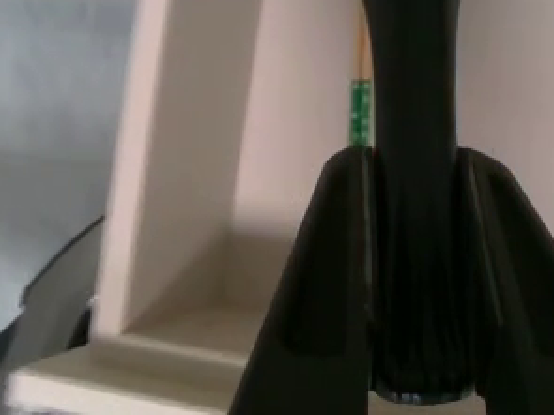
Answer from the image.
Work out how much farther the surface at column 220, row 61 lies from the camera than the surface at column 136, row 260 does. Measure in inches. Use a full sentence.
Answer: The depth offset of the surface at column 220, row 61 relative to the surface at column 136, row 260 is 2.5 in.
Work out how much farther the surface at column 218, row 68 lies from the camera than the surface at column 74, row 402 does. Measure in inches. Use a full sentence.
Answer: The depth offset of the surface at column 218, row 68 relative to the surface at column 74, row 402 is 4.6 in.
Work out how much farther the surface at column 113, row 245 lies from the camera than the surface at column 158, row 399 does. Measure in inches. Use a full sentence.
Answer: The depth offset of the surface at column 113, row 245 relative to the surface at column 158, row 399 is 2.3 in.
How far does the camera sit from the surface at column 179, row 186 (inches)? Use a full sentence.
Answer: From the viewpoint of this photo, the surface at column 179, row 186 is 15.1 in away.
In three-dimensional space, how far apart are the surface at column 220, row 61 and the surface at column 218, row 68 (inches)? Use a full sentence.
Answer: The actual distance between the surface at column 220, row 61 and the surface at column 218, row 68 is close to 0.2 in.
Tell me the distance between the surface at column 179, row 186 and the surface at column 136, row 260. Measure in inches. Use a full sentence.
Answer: Measured in 3D, the distance from the surface at column 179, row 186 to the surface at column 136, row 260 is 2.3 in.
